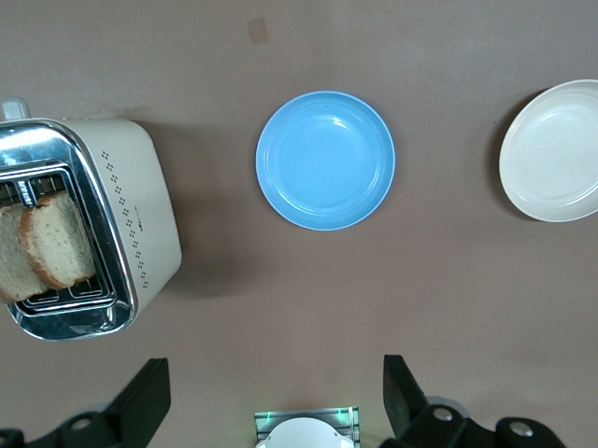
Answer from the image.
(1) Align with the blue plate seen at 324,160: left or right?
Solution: Right.
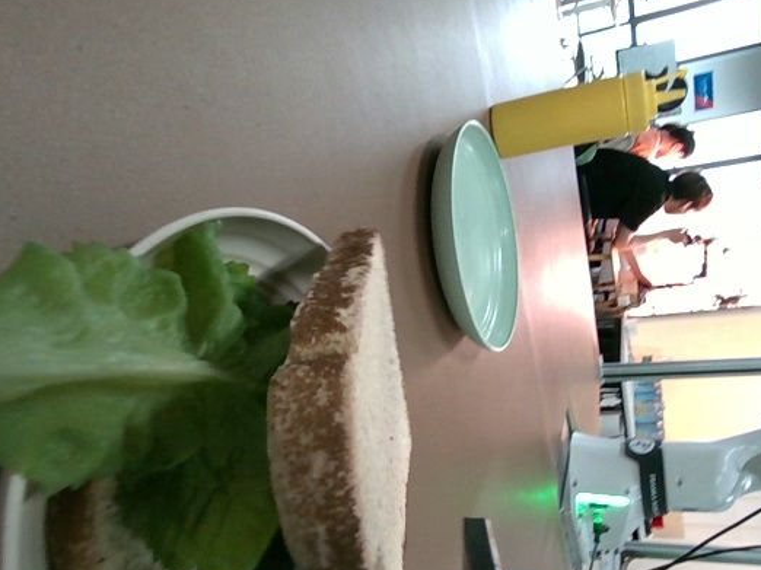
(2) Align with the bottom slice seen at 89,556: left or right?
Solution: Left.
